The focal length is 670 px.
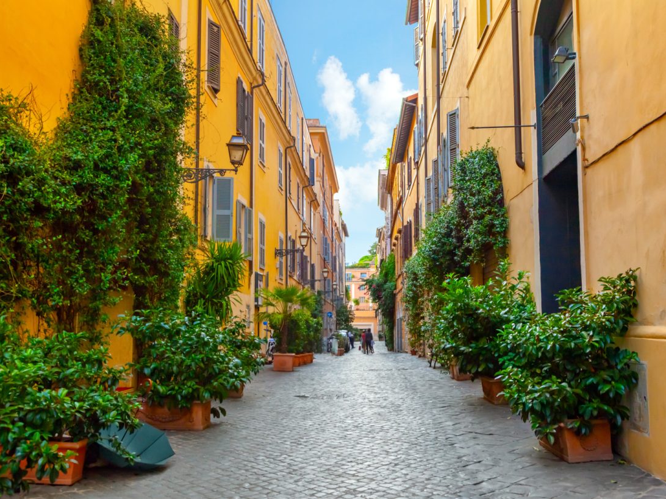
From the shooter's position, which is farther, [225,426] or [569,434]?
[225,426]

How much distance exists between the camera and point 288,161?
26.9m

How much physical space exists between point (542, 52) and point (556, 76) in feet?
1.40

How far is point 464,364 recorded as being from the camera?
9.46 meters

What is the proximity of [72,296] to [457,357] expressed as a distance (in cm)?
520

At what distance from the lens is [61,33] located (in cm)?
768

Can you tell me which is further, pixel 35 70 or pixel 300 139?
pixel 300 139

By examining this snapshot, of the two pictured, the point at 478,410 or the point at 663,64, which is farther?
the point at 478,410

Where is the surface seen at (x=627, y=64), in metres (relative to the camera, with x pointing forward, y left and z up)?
(6.06, -2.69, 1.69)

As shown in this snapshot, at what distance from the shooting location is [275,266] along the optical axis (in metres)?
23.6

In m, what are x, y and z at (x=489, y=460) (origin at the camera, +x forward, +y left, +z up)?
(6.25, -1.47, -1.99)

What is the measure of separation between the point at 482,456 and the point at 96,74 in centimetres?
618

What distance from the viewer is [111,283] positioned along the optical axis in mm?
8406

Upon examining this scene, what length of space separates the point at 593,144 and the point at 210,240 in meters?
7.36

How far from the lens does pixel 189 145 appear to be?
36.2 ft

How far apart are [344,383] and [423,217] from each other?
10.3 metres

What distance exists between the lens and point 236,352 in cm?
873

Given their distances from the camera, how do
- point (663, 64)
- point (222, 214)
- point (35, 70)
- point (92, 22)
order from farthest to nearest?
point (222, 214), point (92, 22), point (35, 70), point (663, 64)

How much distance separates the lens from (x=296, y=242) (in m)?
29.9

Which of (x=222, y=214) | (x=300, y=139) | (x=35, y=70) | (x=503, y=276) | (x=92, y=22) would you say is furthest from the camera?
(x=300, y=139)

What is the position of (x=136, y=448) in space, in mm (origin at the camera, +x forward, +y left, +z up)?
(5864, 1718, -1742)

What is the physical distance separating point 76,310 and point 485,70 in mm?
9290

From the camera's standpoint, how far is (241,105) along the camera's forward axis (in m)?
17.2
